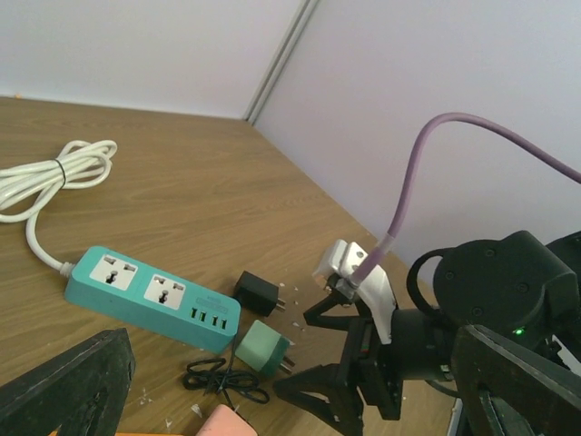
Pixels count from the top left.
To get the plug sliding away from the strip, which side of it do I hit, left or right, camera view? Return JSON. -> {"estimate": "left"}
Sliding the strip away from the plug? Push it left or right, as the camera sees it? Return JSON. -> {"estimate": "left"}
